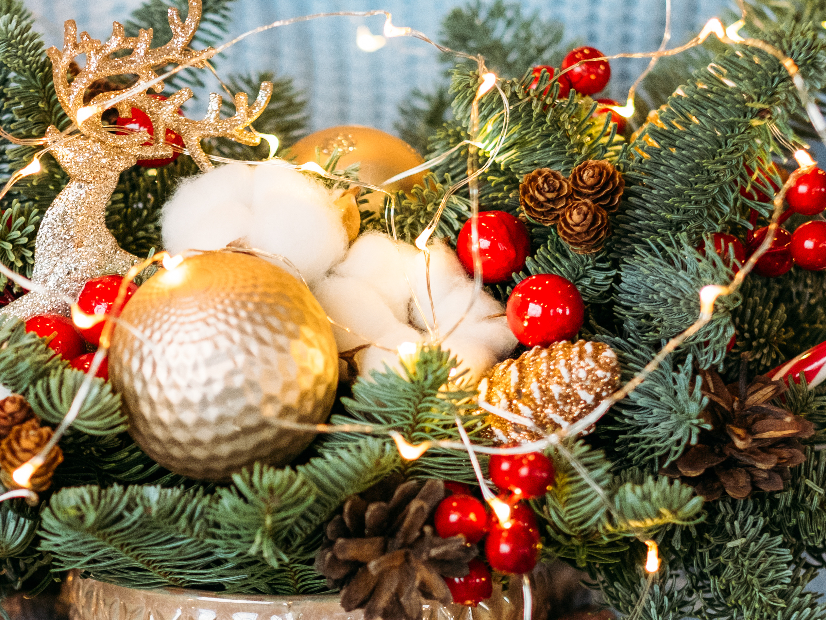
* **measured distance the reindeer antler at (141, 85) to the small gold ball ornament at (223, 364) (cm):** 12.0
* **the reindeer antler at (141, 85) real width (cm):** 6.9
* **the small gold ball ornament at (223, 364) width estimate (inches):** 2.5
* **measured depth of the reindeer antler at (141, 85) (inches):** 28.0
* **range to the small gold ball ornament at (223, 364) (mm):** 636
